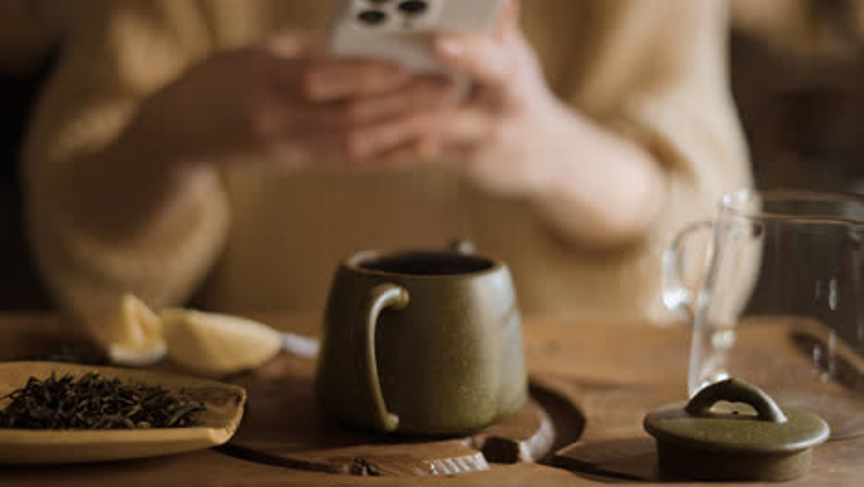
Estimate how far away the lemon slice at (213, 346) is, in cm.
67.6
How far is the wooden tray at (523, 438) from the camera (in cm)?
54.7
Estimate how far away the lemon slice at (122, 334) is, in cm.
70.2
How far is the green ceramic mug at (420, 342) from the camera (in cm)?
53.5
